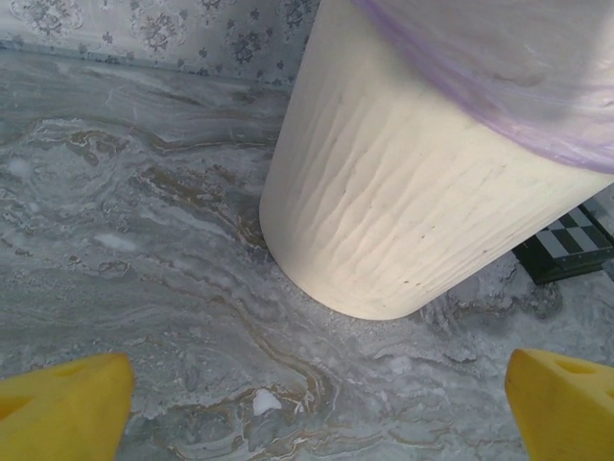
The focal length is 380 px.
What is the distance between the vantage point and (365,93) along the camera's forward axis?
0.208m

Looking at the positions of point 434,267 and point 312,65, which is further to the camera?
point 434,267

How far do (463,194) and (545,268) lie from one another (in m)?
0.350

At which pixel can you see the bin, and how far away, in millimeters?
(384, 211), 245 millimeters

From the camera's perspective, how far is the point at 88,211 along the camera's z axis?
32.3 centimetres

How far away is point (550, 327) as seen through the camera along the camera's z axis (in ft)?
1.487

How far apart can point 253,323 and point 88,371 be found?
0.797ft

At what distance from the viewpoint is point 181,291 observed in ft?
1.020

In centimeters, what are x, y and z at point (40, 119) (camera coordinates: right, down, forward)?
(-26.5, -10.9, 36.4)

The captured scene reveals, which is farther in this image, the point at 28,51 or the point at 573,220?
the point at 573,220

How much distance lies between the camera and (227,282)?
1.088 feet

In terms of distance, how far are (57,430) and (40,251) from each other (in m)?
0.274

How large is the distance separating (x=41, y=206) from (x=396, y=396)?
34.0cm

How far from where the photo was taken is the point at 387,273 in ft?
0.951

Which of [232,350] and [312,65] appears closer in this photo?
[312,65]

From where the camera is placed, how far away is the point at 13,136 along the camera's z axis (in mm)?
341

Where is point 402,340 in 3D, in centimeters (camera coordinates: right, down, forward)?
(8.7, 10.5, 36.2)

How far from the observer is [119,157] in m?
0.371
